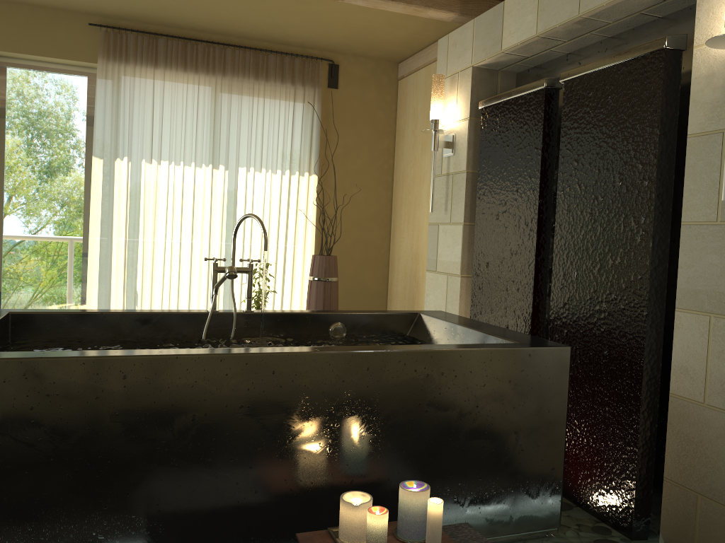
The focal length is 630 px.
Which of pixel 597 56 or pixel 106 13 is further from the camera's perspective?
pixel 106 13

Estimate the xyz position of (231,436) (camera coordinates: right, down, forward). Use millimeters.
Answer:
(-407, 542, 1947)

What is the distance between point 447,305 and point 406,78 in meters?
2.36

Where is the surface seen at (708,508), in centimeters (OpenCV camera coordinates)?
(116, 83, 211)

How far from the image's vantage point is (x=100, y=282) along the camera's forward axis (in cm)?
472

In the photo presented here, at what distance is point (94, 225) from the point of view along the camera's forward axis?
467 centimetres

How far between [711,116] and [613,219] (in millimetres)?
569

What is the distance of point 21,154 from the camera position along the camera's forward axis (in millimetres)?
4667

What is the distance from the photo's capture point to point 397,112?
18.0 feet

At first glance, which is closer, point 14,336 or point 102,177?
point 14,336

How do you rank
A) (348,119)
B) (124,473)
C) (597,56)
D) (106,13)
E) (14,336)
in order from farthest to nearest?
(348,119)
(106,13)
(597,56)
(14,336)
(124,473)

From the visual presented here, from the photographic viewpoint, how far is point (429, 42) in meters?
4.89

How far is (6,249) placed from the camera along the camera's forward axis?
15.3 feet

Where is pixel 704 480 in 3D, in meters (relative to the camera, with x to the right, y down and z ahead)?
(1.16, 0.74, 2.12)

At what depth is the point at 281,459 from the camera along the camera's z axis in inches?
79.1

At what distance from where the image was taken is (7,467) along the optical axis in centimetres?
174

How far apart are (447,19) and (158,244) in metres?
2.68

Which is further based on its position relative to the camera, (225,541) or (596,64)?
(596,64)

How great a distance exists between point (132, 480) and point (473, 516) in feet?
3.91

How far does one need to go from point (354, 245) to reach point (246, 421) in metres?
3.55

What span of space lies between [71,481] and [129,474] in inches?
6.1

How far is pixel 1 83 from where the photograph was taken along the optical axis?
4596 mm

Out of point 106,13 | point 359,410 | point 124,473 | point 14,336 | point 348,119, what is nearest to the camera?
point 124,473
